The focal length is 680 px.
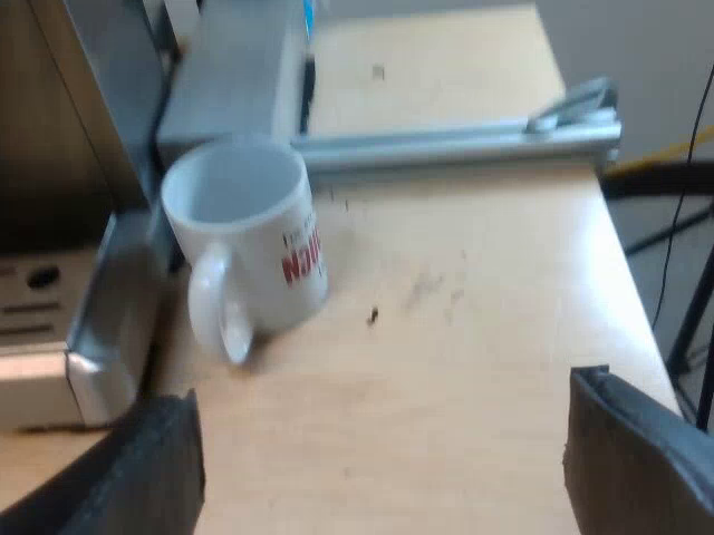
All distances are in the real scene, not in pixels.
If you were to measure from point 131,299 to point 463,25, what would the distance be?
0.459 metres

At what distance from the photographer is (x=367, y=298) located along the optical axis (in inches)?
17.08

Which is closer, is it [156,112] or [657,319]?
[156,112]

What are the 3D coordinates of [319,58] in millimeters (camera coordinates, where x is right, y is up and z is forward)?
(-46, 214, 660)

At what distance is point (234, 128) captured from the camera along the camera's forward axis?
0.439m

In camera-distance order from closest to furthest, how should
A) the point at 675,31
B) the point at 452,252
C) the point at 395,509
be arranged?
the point at 395,509 → the point at 452,252 → the point at 675,31

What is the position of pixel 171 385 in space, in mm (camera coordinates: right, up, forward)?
(-115, -62, 401)

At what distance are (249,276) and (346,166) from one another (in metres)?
0.156

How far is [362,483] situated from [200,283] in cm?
13.0

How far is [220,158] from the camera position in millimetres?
407

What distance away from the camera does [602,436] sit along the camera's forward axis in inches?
3.83

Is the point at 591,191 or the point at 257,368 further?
the point at 591,191

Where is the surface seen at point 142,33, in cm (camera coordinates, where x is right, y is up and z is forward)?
(-14.9, 16.3, 45.5)

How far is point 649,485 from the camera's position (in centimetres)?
8.5

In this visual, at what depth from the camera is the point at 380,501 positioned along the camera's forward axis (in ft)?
1.107

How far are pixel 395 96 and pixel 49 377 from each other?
0.377 m

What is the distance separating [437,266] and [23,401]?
25.4 cm

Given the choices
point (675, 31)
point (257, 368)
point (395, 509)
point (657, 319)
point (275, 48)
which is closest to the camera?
point (395, 509)

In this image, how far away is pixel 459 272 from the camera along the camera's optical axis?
0.442m

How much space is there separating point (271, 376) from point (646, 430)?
326 mm

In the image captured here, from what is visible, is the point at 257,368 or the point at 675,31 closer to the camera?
the point at 257,368

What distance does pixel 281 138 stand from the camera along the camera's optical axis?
0.472 m

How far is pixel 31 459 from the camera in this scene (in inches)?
14.73
